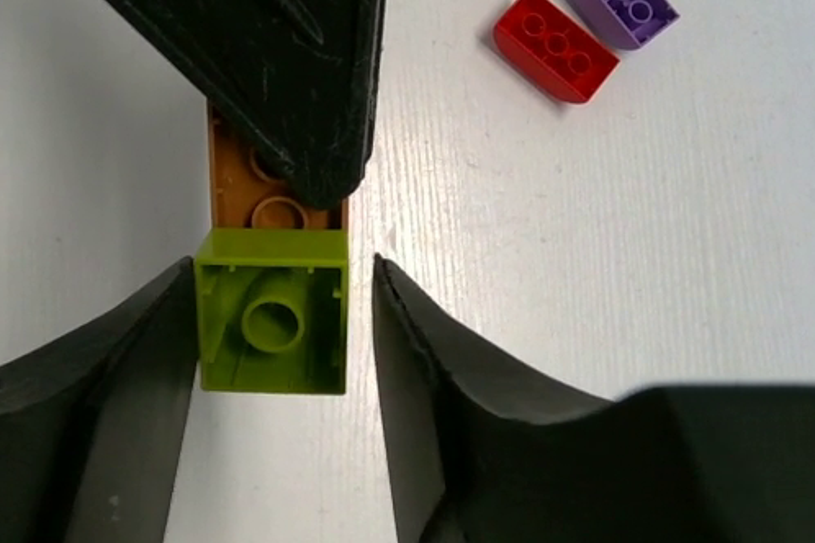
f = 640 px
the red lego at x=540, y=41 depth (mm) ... 346
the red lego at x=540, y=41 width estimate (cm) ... 3.8
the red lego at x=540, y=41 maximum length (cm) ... 6.4
